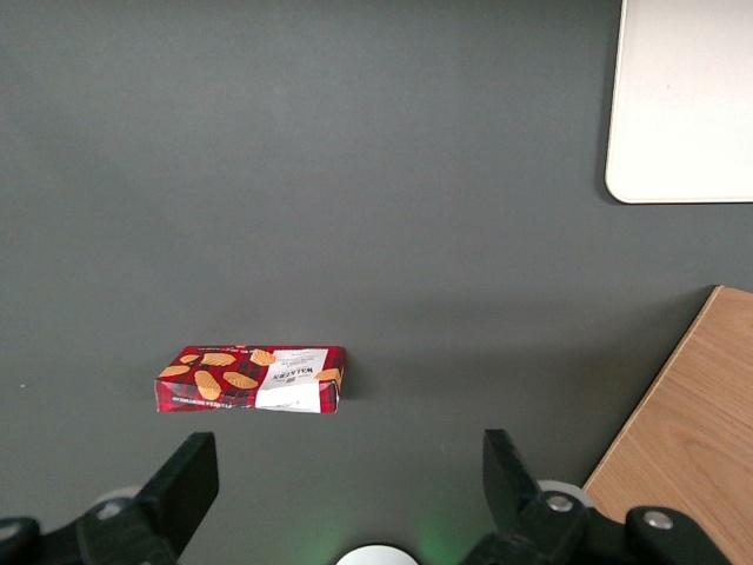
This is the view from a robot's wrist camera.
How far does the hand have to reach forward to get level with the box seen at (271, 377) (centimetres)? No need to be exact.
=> 38 centimetres.
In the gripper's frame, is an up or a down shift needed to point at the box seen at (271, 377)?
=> Down.
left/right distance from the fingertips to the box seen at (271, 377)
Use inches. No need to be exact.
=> 5 inches to the left.
